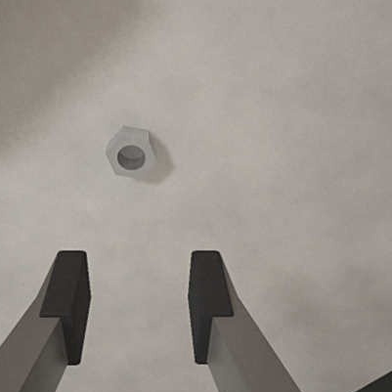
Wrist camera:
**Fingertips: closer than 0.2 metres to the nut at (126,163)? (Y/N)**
Y

